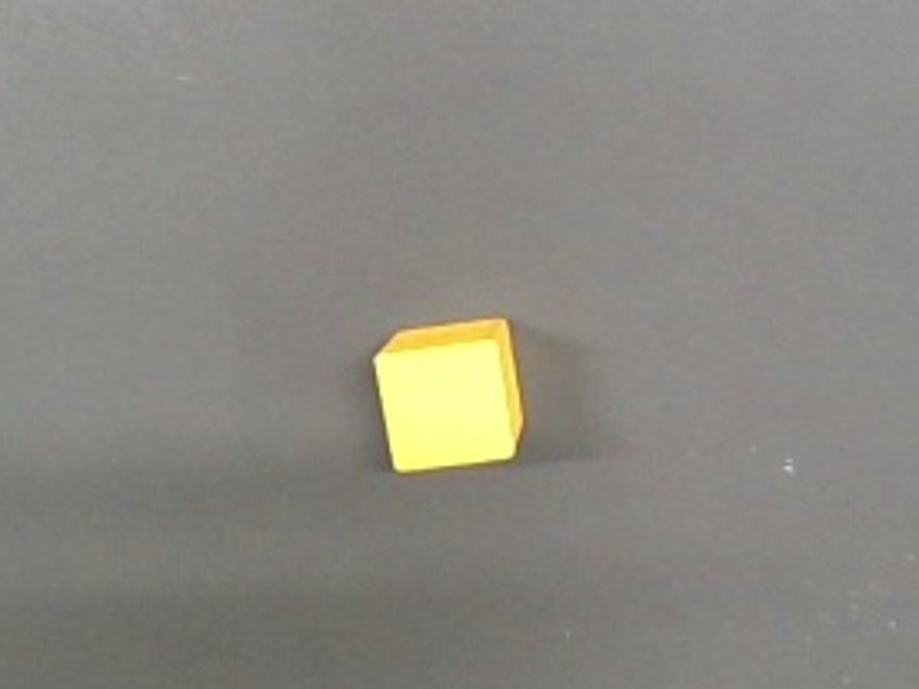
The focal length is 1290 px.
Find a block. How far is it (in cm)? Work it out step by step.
Position in the image: (451, 387)
Opposite edges: (439, 328), (460, 463)
Span in the image = sqrt((460 - 439)**2 + (463 - 328)**2) = 137 px
Actual span ~ 5.6 cm
Depth = focal length * actual span / span in the image = 1290 * 5.6 / 137 = 52.7 cm
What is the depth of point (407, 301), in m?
0.564
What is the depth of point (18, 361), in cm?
58.3
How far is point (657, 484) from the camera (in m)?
0.573
